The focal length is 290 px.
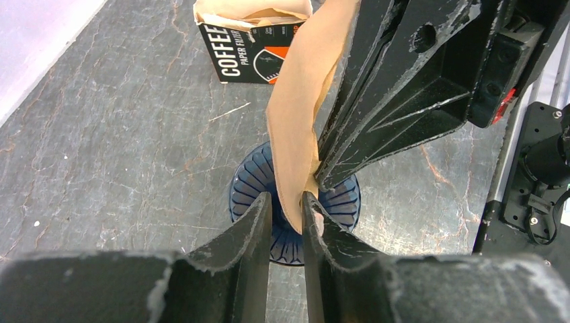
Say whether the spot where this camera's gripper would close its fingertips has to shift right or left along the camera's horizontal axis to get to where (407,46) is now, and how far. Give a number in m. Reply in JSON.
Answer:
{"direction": "right", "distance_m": 0.045}

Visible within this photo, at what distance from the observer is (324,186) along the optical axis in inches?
5.80

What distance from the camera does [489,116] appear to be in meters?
0.133

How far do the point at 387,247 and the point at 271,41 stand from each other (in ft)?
0.999

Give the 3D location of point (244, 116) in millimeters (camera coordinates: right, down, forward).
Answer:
(-69, -71, 444)

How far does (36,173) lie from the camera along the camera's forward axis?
420 millimetres

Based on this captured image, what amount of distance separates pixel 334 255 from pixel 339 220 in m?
0.151

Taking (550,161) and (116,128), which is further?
(116,128)

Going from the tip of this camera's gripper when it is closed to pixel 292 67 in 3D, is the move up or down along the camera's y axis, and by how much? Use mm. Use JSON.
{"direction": "up", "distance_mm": 64}

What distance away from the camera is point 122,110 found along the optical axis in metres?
0.450

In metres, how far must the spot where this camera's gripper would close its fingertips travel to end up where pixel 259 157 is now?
0.082

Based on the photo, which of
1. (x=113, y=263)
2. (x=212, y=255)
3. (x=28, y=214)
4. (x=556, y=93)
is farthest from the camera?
(x=556, y=93)

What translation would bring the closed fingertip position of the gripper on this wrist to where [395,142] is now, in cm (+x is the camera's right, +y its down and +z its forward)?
(5.6, -2.9, 0.0)

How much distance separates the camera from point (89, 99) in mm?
457

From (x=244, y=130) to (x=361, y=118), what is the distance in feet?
1.086

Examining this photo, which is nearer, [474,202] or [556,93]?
[474,202]

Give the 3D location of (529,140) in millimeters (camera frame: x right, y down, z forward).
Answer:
(347, -32, 417)

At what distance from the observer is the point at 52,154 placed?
0.429 metres

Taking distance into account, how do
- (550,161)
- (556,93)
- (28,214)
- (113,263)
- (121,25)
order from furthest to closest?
(121,25) → (556,93) → (28,214) → (550,161) → (113,263)

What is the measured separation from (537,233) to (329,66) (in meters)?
0.417

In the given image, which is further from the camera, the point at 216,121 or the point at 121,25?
the point at 121,25

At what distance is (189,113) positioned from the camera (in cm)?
44.7

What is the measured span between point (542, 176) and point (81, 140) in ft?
2.145

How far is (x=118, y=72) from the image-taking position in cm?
47.2

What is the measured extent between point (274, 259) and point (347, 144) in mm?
107

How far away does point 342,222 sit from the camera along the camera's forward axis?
0.706ft

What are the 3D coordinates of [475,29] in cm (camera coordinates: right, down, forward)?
(6.7, -4.8, 10.4)
